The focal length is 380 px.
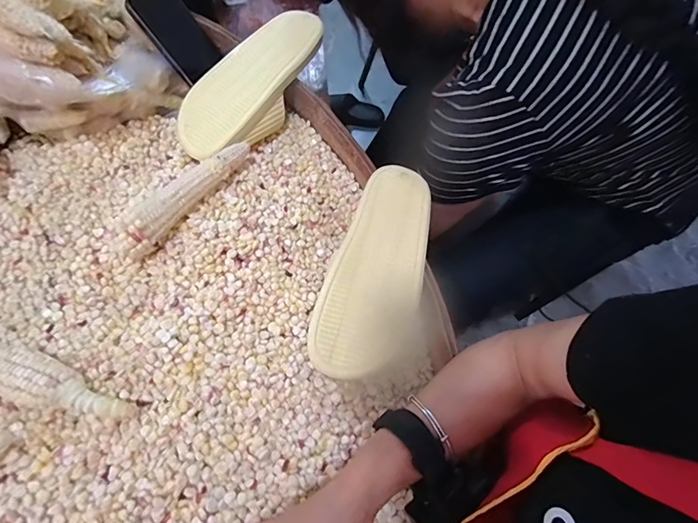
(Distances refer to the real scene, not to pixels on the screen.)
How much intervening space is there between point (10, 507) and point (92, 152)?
1.257ft

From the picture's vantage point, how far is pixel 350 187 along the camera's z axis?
49.0 centimetres

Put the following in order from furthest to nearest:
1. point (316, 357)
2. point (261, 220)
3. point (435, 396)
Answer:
point (261, 220), point (316, 357), point (435, 396)

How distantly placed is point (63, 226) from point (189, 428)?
275 millimetres

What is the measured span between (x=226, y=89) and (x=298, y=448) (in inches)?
17.26

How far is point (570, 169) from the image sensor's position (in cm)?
53.7

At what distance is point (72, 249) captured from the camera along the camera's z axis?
424 millimetres

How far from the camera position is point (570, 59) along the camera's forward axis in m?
0.40

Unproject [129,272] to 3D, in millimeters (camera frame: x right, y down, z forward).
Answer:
(-246, 12, 421)

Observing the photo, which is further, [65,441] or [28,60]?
[28,60]

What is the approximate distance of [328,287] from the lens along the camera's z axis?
15.20 inches

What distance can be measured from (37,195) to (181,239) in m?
0.19

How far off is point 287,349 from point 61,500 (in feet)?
0.75

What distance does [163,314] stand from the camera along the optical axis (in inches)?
15.41

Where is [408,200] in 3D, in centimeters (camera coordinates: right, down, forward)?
(6.8, -6.9, 42.6)

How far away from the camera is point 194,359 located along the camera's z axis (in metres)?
0.38

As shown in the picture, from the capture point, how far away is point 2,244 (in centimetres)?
41.3

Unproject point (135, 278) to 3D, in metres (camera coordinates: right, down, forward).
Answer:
(-0.239, 0.020, 0.422)

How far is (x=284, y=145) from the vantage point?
51.9 centimetres

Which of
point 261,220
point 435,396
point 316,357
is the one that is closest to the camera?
point 435,396

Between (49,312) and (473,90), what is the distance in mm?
518

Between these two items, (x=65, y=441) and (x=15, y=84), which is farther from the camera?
(x=15, y=84)

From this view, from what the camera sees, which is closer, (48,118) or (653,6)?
(653,6)
